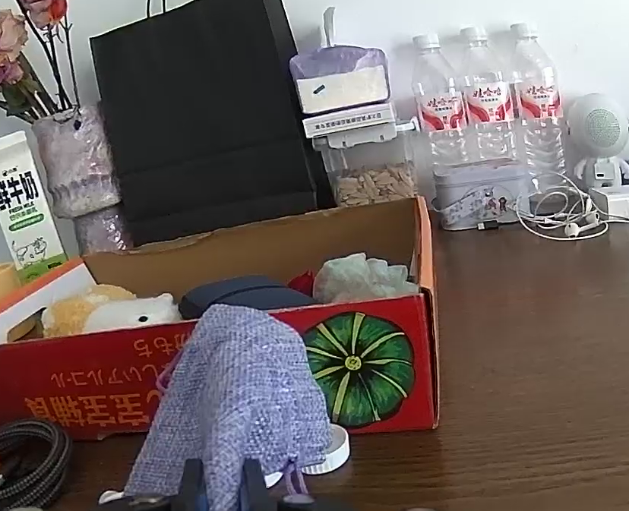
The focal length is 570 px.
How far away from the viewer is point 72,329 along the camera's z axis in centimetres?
38.5

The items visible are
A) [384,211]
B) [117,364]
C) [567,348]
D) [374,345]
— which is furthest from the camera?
[384,211]

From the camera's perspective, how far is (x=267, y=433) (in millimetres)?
140

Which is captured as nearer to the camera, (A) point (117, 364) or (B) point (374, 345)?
(B) point (374, 345)

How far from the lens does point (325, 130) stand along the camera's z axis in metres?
0.602

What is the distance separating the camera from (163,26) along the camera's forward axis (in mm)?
657

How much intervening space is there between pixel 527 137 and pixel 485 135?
5.5 centimetres

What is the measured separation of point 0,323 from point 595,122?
0.672m

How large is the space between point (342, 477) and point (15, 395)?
206 millimetres

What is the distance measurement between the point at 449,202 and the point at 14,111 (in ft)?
1.917

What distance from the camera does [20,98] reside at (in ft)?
2.260

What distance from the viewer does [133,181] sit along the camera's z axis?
71.4cm

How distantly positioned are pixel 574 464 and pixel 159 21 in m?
0.660

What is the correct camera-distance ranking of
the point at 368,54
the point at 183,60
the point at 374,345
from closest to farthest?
the point at 374,345 → the point at 368,54 → the point at 183,60

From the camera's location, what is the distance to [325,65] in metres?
0.602

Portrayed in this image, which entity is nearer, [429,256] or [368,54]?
[429,256]

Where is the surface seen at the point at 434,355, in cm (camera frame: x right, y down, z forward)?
(5.6, 4.5, 25.7)

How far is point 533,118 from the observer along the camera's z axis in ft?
2.126

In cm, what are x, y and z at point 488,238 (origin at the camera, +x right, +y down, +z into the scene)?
(17.9, -2.1, 56.4)

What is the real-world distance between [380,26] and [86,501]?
655mm

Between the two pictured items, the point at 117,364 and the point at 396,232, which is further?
the point at 396,232

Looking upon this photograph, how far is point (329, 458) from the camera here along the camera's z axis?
0.244 m

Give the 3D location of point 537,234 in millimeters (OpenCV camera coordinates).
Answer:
(229, -27, 549)
